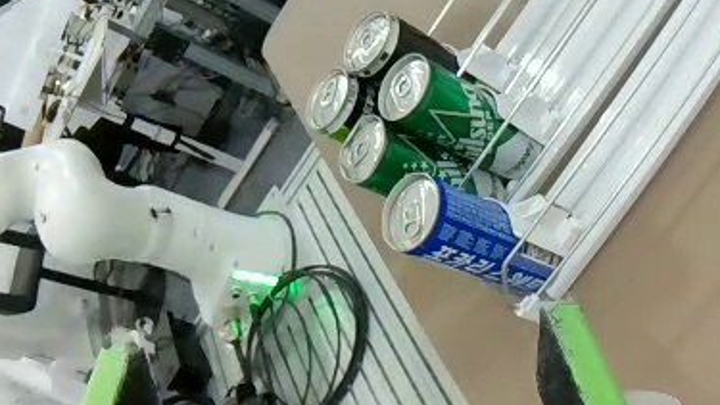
1. Check whether the width of the green can at [446, 112] is under 11 cm.
Yes
2. Depth reading at the rack in cm? Tell me briefly.
Depth: 51.8 cm.
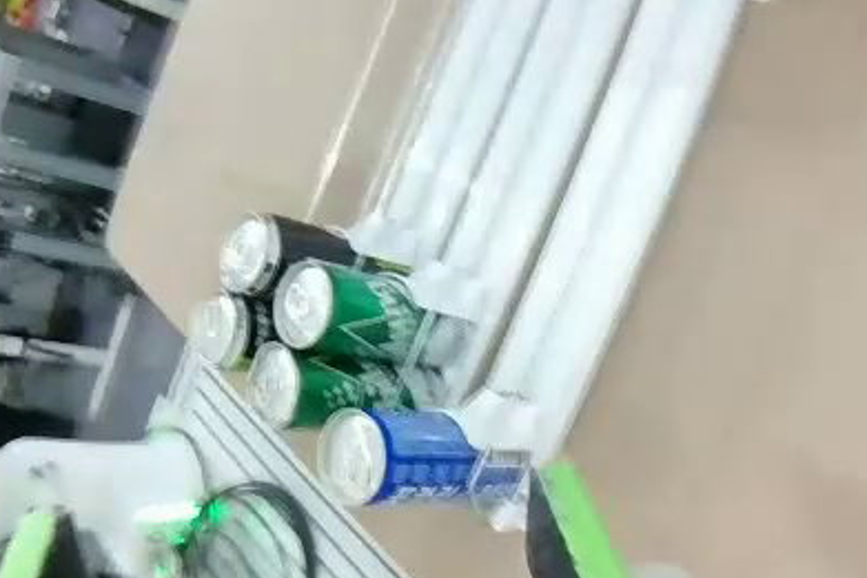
3. Check whether the width of the blue can at [378, 455] is under 12 cm.
Yes
4. Depth reading at the blue can at [378, 455] in cm? Tell me briefly.
Depth: 41.1 cm.
